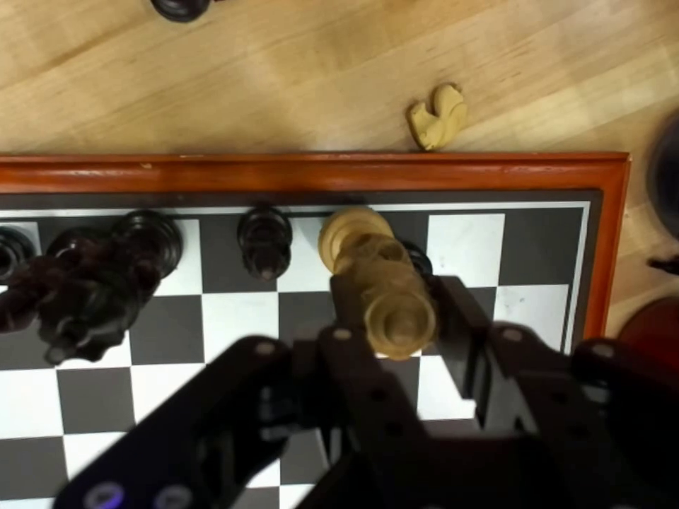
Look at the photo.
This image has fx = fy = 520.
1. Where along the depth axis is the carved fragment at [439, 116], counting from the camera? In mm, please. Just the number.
272
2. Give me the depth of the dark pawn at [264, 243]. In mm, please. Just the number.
213
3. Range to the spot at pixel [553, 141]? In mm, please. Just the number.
294
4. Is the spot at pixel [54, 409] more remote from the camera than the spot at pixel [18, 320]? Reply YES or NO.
YES
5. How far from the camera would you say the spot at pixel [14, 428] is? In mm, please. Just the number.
268
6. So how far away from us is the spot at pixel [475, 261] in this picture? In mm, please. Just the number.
282
